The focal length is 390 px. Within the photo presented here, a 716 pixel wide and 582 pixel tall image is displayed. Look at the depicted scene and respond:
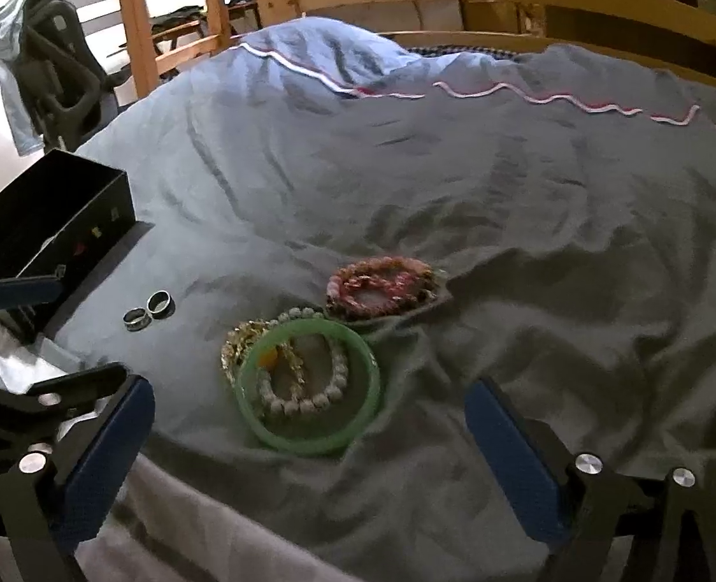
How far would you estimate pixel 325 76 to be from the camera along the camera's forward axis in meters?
0.49

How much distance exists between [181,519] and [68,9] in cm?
151.4

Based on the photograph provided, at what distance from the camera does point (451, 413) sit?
182 mm

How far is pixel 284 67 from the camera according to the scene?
48.5 cm

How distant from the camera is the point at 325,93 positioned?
1.575ft

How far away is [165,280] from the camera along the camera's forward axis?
0.28 metres

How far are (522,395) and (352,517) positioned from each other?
0.10 m

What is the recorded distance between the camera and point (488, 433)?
9.7cm

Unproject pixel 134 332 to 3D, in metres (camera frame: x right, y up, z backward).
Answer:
(-0.155, -0.031, -0.243)

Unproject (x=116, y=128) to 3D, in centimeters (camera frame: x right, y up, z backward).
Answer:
(-31.3, 21.4, -41.4)

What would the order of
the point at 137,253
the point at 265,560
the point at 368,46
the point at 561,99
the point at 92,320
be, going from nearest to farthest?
the point at 265,560
the point at 92,320
the point at 137,253
the point at 561,99
the point at 368,46

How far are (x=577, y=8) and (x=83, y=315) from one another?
919 millimetres

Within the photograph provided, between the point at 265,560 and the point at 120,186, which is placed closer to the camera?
the point at 265,560

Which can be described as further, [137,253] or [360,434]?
[137,253]

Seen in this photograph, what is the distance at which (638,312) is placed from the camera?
0.624ft

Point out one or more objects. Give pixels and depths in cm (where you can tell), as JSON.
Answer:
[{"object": "green bangle", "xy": [311, 391]}, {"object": "rings", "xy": [154, 306]}, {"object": "grey duvet", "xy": [502, 194], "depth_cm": 27.6}, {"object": "office chair", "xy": [55, 53], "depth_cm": 88.7}]

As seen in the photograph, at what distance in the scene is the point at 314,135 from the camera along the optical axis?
15.80 inches

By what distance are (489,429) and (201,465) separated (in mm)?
134
